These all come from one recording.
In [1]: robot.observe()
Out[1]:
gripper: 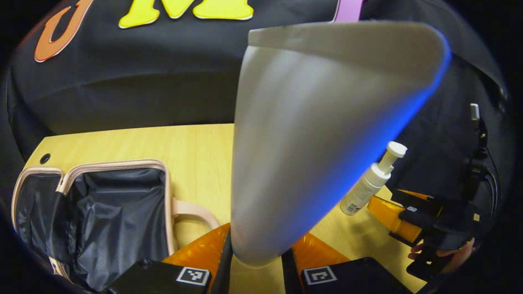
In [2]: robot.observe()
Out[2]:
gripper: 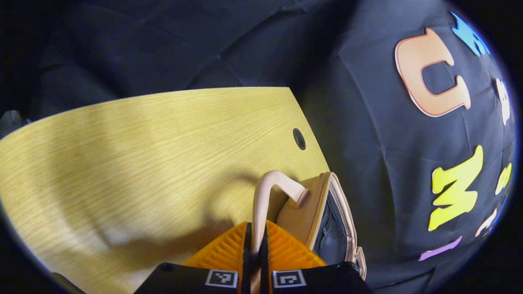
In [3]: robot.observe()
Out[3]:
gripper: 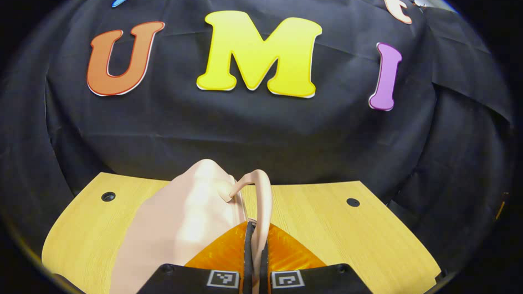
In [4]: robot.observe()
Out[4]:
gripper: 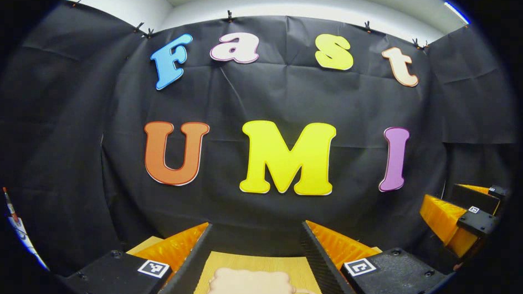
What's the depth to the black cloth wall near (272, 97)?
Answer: 649 mm
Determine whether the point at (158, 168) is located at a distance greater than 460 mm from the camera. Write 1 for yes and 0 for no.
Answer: 1
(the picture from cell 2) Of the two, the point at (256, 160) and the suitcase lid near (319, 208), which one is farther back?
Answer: the point at (256, 160)
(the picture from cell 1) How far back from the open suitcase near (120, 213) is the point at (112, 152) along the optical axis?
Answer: 131 mm
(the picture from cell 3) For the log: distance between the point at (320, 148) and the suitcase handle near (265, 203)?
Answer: 528 mm
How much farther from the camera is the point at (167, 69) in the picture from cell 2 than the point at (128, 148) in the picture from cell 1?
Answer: 63 mm
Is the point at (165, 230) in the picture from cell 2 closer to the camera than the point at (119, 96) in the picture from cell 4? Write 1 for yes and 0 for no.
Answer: 1
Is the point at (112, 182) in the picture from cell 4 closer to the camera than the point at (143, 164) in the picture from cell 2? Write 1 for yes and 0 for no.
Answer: 0
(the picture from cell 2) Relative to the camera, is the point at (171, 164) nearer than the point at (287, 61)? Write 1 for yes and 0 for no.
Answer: 1
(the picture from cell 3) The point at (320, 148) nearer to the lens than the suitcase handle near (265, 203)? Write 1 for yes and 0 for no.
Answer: 0
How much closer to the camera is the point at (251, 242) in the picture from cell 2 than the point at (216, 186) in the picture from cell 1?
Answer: 231 mm
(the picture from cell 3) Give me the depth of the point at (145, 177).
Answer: 542 mm
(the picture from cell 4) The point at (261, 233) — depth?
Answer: 613 mm
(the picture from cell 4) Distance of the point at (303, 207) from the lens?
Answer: 611 mm
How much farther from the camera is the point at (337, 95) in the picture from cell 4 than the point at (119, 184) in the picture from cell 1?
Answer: 395 mm
